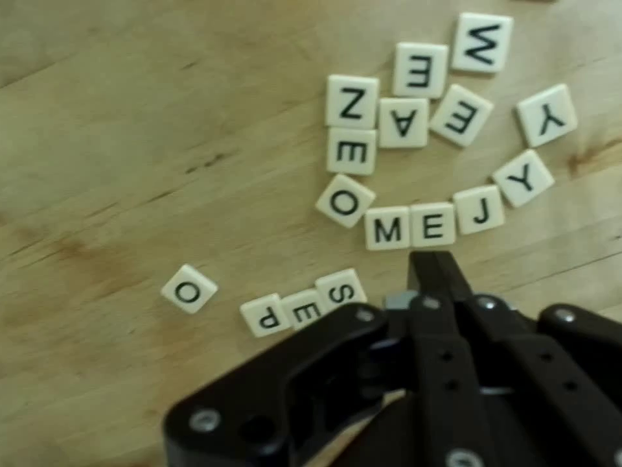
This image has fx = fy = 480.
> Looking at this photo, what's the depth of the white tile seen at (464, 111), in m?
0.180 metres
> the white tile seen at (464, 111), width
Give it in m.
0.019 metres
